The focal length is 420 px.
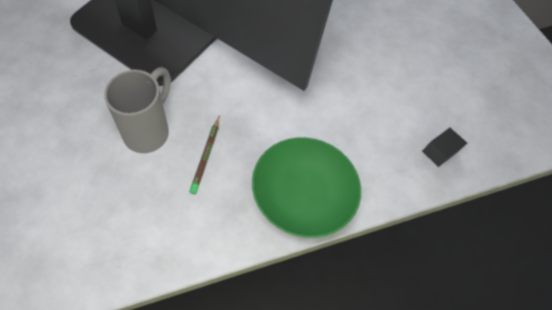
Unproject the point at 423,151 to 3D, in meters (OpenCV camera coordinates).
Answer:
(0.197, -0.005, 0.614)

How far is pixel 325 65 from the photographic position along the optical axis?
0.670 meters

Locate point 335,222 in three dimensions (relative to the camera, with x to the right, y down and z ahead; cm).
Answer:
(7.1, 8.3, 53.9)

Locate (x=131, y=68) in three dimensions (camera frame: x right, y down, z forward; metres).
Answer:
(-0.221, -0.133, 0.622)

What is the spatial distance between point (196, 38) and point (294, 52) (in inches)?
8.66

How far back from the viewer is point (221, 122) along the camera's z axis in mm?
605

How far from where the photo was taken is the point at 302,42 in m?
0.485

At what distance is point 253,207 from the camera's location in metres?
0.552

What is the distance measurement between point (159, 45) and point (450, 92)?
0.444 meters

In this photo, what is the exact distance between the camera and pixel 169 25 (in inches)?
26.15

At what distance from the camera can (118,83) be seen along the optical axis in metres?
0.514

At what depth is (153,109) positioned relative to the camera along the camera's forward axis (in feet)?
1.636

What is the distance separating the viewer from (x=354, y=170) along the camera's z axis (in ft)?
1.843

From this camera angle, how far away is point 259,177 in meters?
0.552
